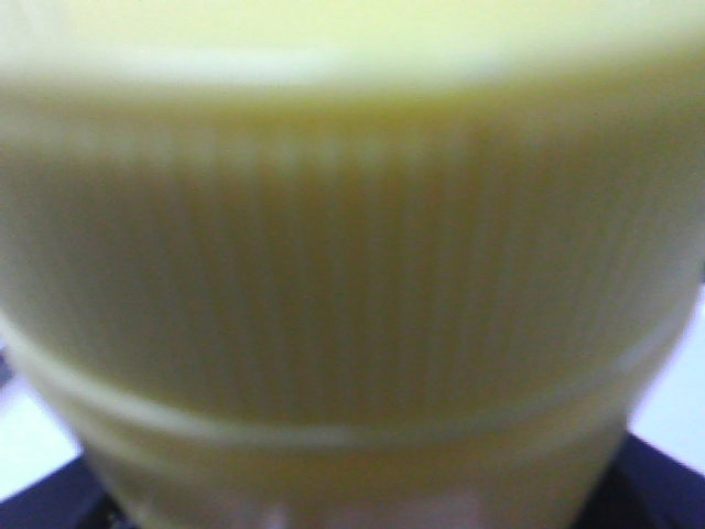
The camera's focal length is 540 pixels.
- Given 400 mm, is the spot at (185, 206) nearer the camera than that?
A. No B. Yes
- B. Yes
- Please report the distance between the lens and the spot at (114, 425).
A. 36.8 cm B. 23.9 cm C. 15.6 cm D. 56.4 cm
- C. 15.6 cm
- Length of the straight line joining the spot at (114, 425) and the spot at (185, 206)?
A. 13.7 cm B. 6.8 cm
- B. 6.8 cm
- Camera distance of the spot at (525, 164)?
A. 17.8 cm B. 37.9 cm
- A. 17.8 cm
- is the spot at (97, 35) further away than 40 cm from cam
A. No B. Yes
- A. No
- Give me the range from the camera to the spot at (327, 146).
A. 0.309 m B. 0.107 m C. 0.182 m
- C. 0.182 m
